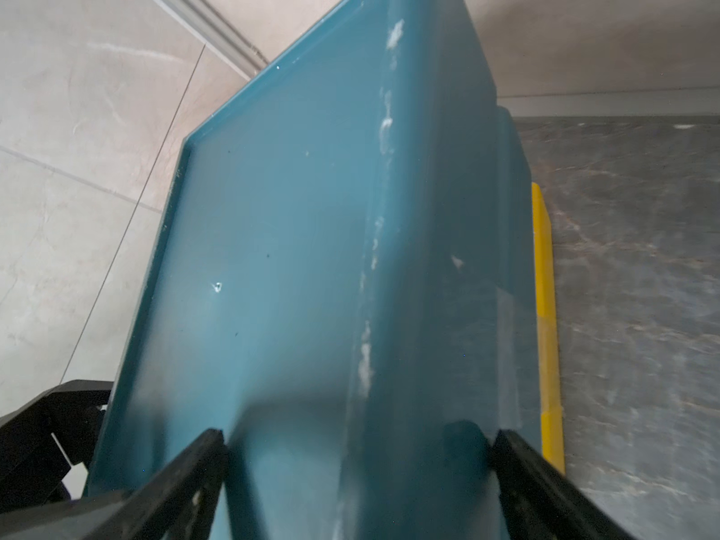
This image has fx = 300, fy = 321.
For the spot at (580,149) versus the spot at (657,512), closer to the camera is the spot at (657,512).
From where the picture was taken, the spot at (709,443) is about 7 inches away.
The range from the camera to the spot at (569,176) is 10 inches.
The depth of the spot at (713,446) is 7 inches.
